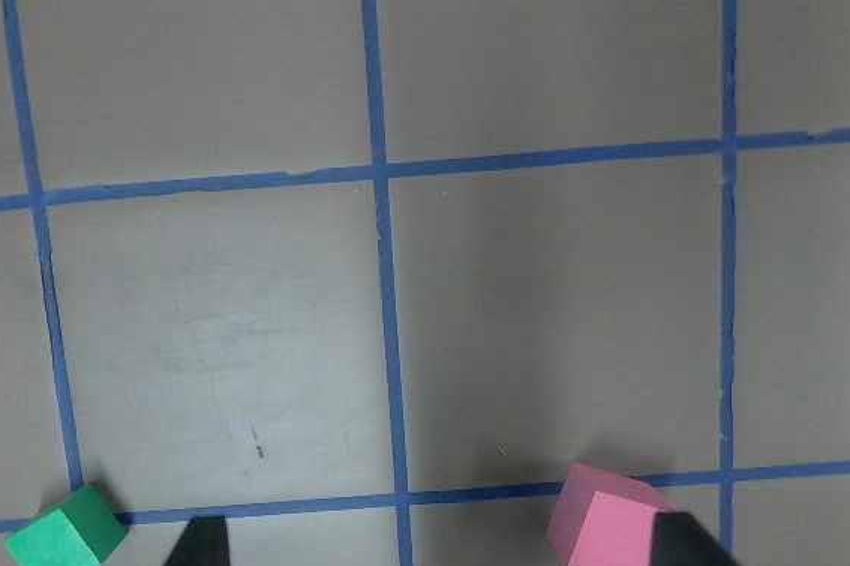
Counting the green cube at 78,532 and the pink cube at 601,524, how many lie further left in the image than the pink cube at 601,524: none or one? one
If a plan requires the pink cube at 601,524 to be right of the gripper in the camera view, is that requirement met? yes
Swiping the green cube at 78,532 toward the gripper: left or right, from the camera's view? right
